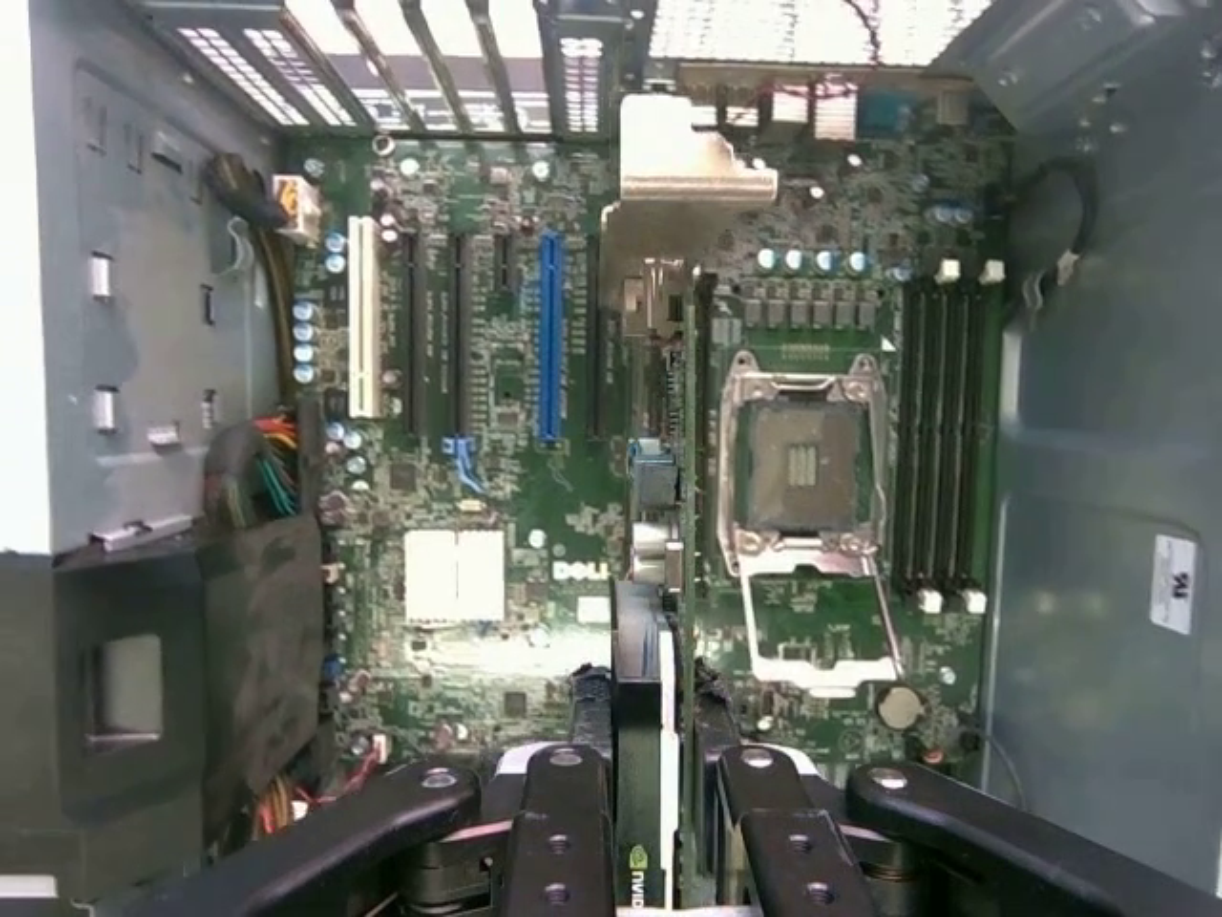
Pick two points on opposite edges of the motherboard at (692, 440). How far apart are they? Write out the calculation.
Real span ≈ 30.2 cm
Edges: (327, 448), (992, 435)
Span in pixels = √((992 - 327)² + (448 - 435)²) = 665 px
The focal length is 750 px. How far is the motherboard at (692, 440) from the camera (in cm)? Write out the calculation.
Distance from the camera = focal length × real span / span in pixels = 750 × 30.2 / 665 = 34.1 cm
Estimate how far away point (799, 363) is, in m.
0.342
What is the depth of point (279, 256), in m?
0.324
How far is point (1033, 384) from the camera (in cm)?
32.6
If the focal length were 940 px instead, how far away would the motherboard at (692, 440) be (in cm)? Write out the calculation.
Distance from the camera = focal length × real span / span in pixels = 940 × 30.2 / 665 = 42.7 cm
